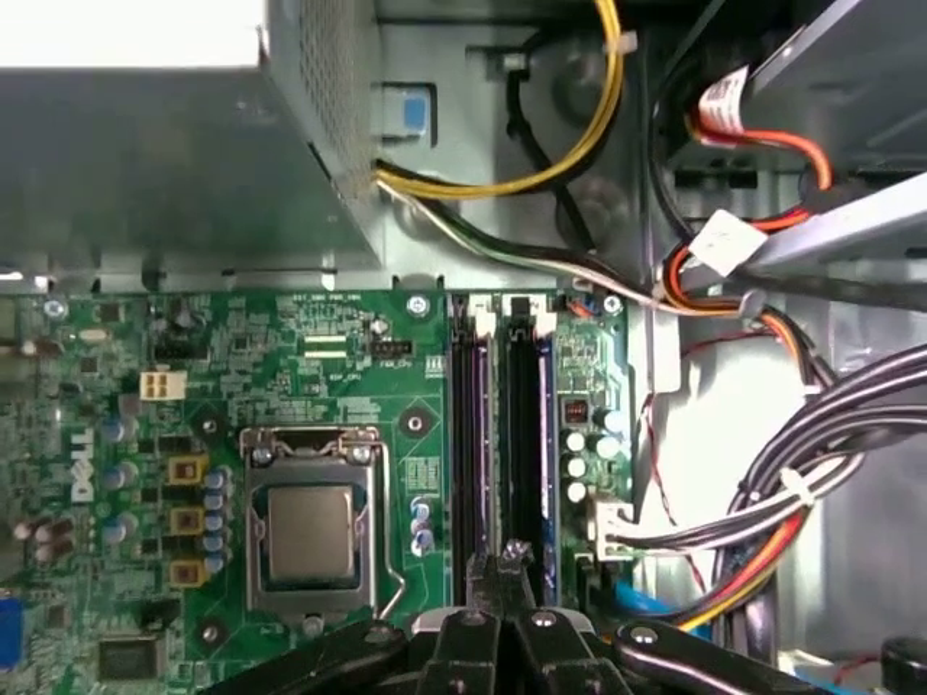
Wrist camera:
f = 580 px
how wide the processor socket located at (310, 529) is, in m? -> ~0.031 metres
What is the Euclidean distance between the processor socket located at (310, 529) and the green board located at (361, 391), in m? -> ~0.052 metres
